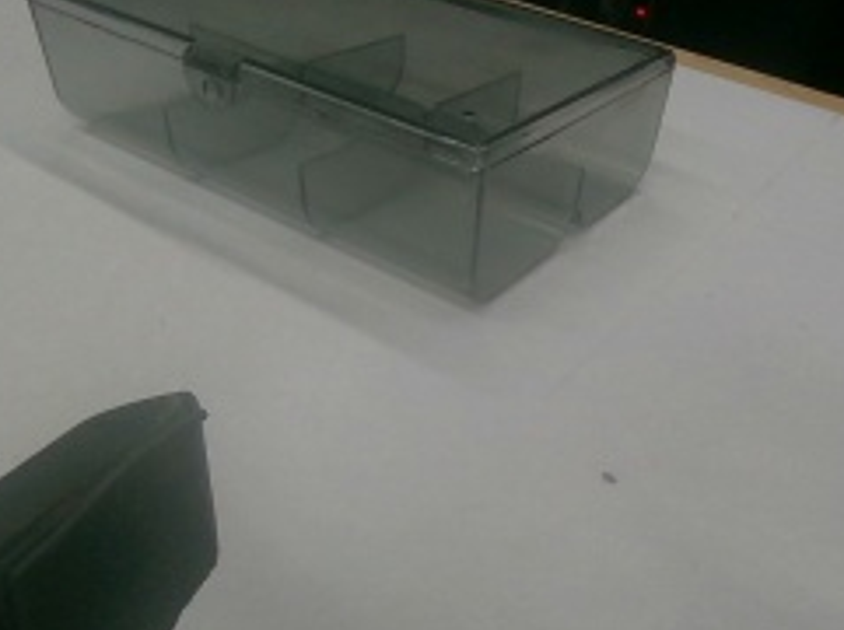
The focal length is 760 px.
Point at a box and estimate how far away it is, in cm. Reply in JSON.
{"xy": [414, 113], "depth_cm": 19.2}
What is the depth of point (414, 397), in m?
0.19
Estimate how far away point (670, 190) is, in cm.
29.5
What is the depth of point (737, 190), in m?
0.30
